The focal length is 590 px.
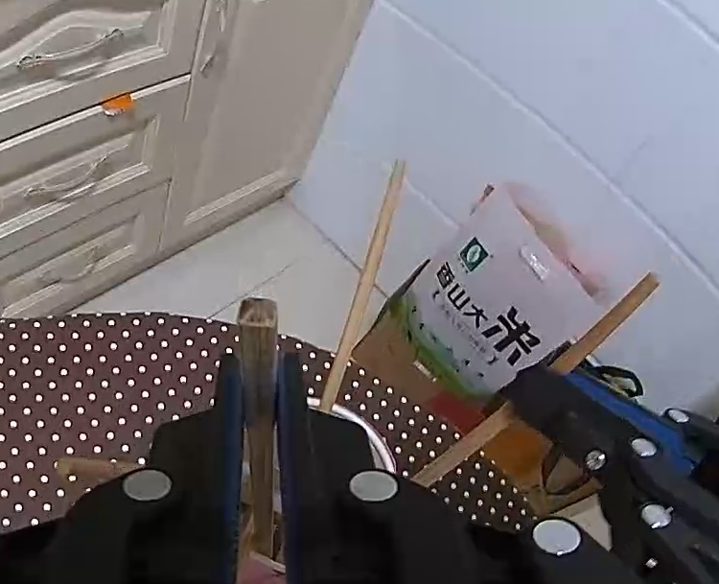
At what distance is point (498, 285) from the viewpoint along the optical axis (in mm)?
928

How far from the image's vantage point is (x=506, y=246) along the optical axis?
2.923ft

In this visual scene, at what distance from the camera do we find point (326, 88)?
44.13 inches

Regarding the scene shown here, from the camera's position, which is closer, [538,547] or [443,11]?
[538,547]

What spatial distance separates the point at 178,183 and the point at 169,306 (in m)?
0.28

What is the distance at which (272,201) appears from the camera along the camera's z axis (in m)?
1.39

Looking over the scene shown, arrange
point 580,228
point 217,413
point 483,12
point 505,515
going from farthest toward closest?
point 580,228, point 483,12, point 505,515, point 217,413

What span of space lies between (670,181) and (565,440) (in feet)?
2.72

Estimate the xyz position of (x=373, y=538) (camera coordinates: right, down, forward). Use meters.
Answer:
(0.003, 0.034, 0.077)

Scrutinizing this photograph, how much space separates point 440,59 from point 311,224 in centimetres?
56.5

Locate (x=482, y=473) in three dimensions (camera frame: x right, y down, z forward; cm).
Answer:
(8.8, 12.5, 39.2)

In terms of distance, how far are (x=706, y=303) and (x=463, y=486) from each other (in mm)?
729

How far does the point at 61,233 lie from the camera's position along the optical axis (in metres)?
0.83

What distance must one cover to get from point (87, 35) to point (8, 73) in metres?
0.10

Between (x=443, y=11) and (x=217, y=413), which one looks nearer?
(x=217, y=413)

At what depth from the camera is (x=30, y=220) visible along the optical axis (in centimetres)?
74.0

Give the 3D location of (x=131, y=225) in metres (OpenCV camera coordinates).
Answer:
(-0.392, -0.111, 0.967)

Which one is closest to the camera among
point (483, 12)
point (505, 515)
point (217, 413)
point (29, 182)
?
point (217, 413)

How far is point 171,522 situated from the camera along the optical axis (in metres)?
0.07

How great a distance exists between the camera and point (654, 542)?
0.346 feet

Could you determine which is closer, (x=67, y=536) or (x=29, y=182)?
(x=67, y=536)

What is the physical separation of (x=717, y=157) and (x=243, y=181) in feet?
2.90

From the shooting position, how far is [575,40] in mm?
816
